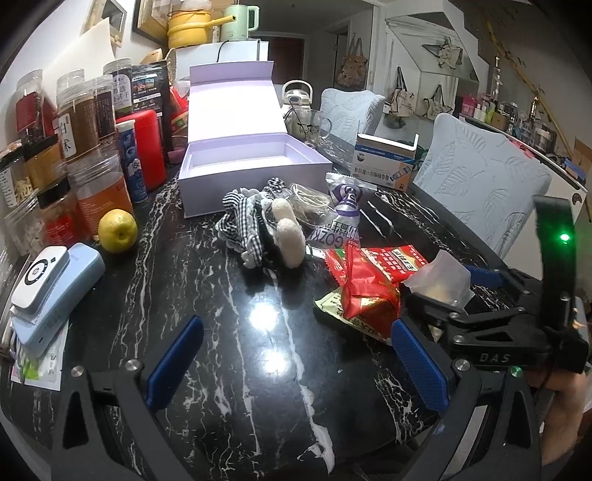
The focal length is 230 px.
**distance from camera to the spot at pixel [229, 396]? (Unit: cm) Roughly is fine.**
13 centimeters

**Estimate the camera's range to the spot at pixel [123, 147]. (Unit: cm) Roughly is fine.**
25 centimeters

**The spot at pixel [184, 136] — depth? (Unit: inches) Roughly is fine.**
17 inches

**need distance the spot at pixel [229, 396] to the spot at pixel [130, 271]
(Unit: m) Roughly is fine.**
0.18 meters

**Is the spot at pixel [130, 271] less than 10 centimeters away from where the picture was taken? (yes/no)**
no

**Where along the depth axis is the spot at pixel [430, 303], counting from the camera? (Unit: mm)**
138 millimeters

